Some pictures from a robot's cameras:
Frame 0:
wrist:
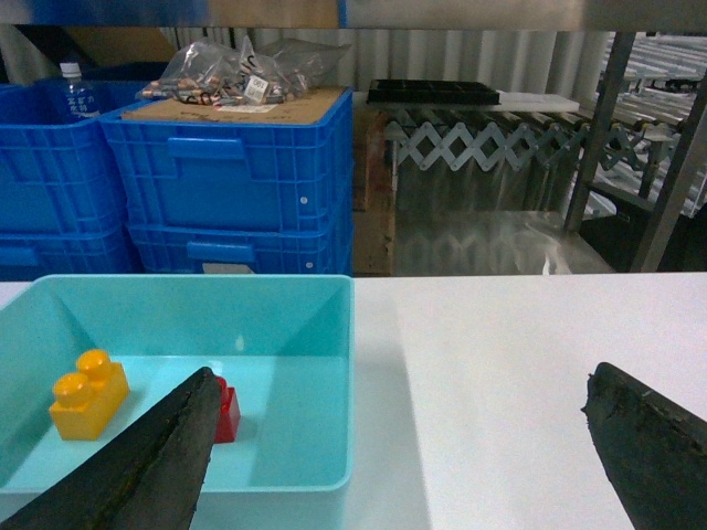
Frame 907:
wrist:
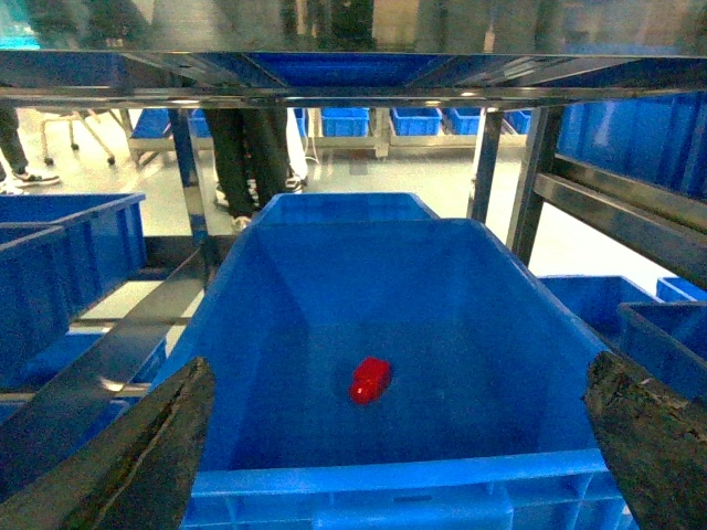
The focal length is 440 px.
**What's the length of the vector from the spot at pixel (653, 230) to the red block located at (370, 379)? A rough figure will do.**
48 centimeters

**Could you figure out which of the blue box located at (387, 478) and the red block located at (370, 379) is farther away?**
the red block

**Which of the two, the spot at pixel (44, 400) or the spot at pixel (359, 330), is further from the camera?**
the spot at pixel (359, 330)

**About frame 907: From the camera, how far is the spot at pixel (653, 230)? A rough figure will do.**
65 centimeters

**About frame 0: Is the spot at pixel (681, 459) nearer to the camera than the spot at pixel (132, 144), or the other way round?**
the spot at pixel (681, 459)

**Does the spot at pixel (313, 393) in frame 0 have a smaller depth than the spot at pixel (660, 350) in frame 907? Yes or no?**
yes

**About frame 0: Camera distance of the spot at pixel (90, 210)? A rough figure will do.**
64 centimeters

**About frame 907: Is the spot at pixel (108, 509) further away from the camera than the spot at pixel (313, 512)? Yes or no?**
no

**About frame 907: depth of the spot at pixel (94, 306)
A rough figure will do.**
81 centimeters

